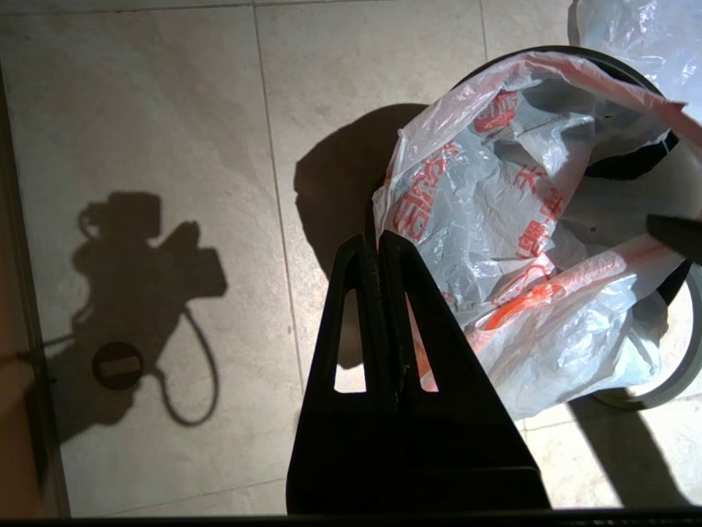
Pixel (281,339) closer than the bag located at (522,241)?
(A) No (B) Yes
A

